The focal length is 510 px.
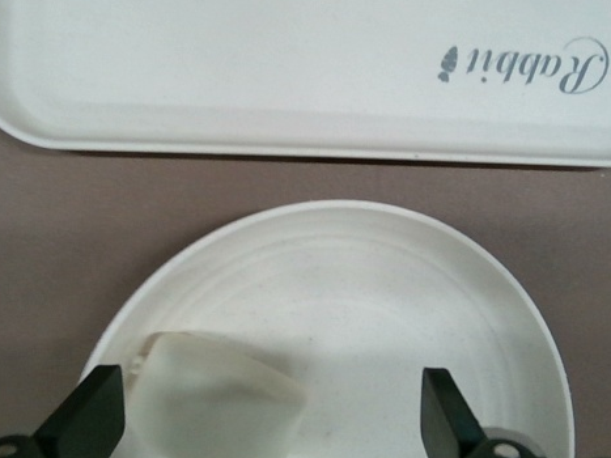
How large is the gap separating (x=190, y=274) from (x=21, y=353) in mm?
75

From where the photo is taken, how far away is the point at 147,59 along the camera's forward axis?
0.199 metres

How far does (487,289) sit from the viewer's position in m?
0.210

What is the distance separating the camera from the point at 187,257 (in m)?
0.181

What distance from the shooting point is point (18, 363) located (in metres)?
0.198

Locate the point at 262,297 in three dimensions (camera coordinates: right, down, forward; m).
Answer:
(-0.018, 0.028, 0.208)

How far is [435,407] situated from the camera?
136 mm

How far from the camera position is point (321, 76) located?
0.212m

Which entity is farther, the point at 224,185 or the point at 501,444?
the point at 224,185

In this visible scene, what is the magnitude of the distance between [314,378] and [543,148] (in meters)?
0.147

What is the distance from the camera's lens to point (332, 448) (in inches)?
8.50

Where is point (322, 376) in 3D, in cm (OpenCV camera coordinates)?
(0.7, 6.1, 21.5)

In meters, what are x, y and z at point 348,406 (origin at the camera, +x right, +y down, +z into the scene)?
(0.018, 0.074, 0.217)

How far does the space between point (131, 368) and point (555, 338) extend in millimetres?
187

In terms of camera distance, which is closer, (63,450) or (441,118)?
(63,450)

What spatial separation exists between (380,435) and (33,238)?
0.535 ft

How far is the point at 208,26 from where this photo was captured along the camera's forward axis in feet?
0.666

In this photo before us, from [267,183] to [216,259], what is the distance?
40 mm

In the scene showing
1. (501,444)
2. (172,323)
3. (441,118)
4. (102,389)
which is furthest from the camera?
(441,118)

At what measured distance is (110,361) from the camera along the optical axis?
18.4 cm

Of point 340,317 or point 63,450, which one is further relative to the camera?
point 340,317

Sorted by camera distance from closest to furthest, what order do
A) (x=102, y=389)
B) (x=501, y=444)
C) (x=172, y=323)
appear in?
(x=501, y=444) < (x=102, y=389) < (x=172, y=323)

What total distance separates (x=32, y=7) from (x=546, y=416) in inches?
10.40
